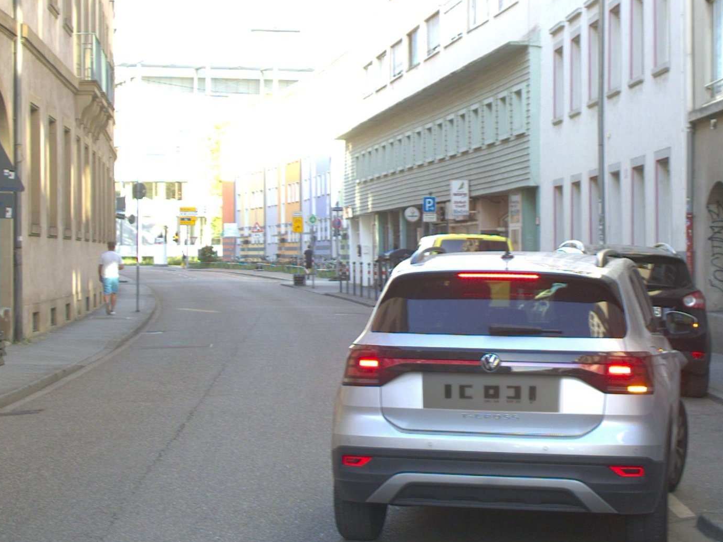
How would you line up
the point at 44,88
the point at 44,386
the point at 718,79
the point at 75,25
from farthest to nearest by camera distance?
the point at 75,25, the point at 44,88, the point at 718,79, the point at 44,386

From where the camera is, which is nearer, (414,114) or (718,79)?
(718,79)

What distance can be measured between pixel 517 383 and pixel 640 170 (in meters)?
25.0

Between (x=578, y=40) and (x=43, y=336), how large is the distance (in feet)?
56.1

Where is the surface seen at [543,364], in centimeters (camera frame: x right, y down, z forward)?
(88, 45, 875)

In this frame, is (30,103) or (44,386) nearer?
(44,386)

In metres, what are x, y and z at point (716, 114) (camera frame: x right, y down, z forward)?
(5.35, -2.34, 27.21)

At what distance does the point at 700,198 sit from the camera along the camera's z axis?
28.2 meters

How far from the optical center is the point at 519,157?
46.5m

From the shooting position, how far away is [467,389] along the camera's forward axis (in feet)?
28.9

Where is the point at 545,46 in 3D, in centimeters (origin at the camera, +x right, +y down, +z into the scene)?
(441, -534, 4318)

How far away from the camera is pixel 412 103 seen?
210 ft

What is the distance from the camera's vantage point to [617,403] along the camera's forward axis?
28.7 feet

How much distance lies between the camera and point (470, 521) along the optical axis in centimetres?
952

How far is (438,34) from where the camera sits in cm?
5995

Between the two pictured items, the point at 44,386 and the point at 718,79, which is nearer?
the point at 44,386

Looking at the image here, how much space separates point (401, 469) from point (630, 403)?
1.16m

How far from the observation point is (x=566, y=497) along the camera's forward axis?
8695 millimetres

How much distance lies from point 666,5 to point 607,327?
75.5 ft

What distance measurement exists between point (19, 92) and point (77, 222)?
7.70 m

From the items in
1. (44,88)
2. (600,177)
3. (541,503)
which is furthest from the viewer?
(600,177)

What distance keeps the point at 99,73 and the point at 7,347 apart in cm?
1614

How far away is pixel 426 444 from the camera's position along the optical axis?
8764 millimetres
